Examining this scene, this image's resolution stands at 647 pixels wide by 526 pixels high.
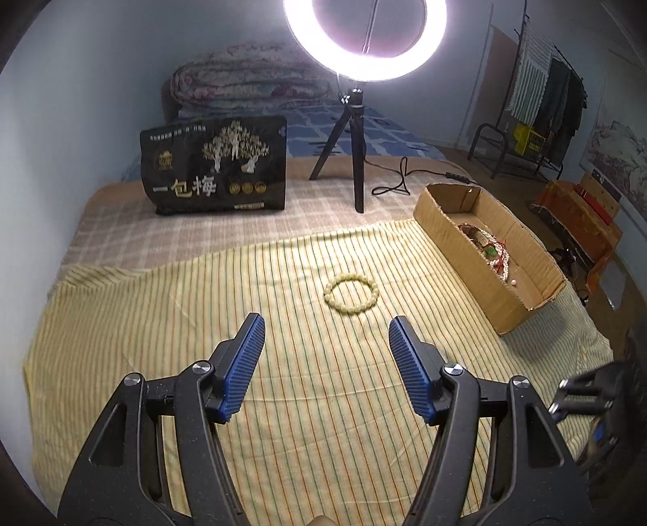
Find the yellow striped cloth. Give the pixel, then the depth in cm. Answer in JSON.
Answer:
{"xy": [202, 308], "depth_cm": 24.8}

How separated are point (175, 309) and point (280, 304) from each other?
0.123 meters

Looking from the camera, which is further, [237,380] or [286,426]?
[286,426]

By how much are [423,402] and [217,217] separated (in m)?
0.370

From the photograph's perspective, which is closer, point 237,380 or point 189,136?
point 237,380

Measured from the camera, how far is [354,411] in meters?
0.194

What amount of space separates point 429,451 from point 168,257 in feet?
1.246

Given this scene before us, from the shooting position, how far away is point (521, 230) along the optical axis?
0.343m

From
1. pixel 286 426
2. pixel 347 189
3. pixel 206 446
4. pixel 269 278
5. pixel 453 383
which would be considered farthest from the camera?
pixel 347 189

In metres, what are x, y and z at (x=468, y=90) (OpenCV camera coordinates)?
(1.238, -1.408, 1.525)

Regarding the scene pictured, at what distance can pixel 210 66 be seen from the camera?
705 millimetres

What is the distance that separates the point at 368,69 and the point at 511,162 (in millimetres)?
2607

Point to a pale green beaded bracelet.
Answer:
(351,292)

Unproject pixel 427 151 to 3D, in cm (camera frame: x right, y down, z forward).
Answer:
(35.2, -35.1, 74.6)

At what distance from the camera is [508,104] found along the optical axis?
1254mm

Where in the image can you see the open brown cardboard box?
(522, 300)

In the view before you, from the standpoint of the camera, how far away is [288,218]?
1.236 feet

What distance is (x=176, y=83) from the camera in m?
0.688

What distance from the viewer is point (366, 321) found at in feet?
0.863

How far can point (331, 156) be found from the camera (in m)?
0.558
